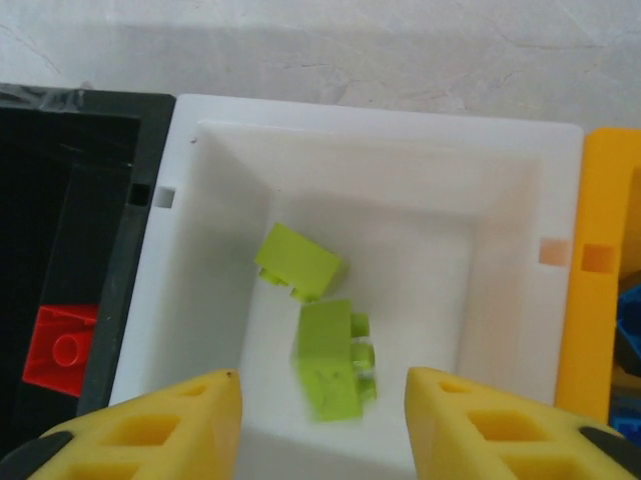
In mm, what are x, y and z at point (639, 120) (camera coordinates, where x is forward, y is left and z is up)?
(170, -141, 53)

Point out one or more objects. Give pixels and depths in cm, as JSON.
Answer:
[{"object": "red brick", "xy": [63, 346], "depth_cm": 16.1}, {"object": "black container", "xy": [81, 111], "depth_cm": 13.3}, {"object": "white container", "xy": [371, 119], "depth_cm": 11.4}, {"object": "orange-yellow container", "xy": [601, 260], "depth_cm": 9.5}]

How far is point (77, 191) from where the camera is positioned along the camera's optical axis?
0.219m

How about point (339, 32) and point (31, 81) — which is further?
point (31, 81)

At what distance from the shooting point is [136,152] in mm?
126

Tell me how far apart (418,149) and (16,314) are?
21.5cm

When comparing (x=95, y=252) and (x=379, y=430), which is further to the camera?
(x=95, y=252)

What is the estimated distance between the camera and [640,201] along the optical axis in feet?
0.367

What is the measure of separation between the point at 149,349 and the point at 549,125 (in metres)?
0.129

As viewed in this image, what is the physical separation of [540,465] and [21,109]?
0.593ft

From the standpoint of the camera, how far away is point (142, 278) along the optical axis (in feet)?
0.393

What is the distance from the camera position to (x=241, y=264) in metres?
0.168

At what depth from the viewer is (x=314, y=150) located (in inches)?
5.10

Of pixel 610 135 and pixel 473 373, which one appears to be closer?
pixel 610 135

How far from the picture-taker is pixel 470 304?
0.553 feet

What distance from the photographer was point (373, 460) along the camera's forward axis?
170mm

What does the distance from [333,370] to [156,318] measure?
63 millimetres

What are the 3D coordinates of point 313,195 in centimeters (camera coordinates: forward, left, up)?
(17.6, 0.1, 2.0)
